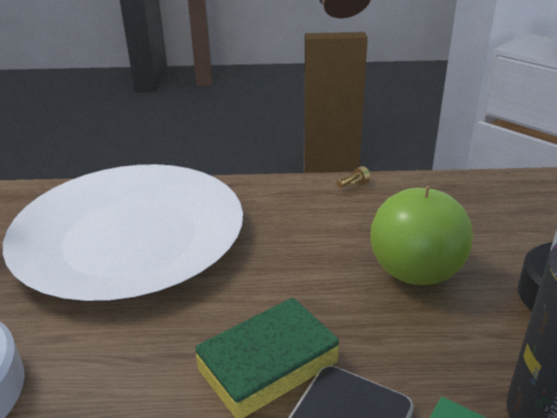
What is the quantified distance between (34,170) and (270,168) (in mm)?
1017

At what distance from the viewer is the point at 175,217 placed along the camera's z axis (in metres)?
0.588

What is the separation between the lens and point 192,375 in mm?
423

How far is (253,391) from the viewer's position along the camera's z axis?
0.383 meters

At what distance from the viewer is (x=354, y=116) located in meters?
2.242

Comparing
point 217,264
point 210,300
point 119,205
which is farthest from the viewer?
point 119,205

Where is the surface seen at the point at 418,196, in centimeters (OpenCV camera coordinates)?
(11.4, -1.0, 47.5)

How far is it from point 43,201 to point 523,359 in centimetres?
46.3

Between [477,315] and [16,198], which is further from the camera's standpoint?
[16,198]

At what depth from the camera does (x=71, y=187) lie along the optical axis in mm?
613

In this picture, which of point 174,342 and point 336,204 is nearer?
point 174,342

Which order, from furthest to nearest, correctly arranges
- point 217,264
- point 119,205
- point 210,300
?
point 119,205 > point 217,264 > point 210,300

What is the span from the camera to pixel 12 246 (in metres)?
0.527

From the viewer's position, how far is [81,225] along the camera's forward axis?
578mm

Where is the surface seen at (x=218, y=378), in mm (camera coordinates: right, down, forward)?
(-40, 114, 391)

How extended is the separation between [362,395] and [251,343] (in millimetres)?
84

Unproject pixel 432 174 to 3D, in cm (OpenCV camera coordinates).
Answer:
(17.3, -3.9, 65.7)

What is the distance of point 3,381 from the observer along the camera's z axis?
0.386m

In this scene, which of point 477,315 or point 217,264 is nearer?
point 477,315

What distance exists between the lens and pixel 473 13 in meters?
1.884

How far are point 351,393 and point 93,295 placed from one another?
218 millimetres

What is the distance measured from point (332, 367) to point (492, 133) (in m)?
1.136

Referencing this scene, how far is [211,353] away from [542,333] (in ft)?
0.702
